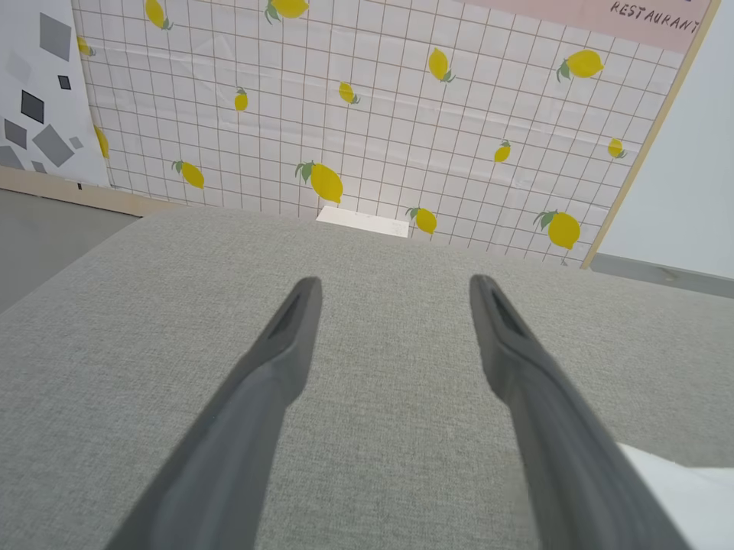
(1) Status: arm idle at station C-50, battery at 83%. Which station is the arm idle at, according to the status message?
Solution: Station C-50
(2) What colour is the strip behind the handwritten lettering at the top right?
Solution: The strip behind the lettering is pale pink.
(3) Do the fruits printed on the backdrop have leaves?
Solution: Yes, the printed fruits have green leaves.
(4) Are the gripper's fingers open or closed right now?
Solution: They're open.
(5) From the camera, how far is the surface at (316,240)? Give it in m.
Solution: Maybe 0.405m.
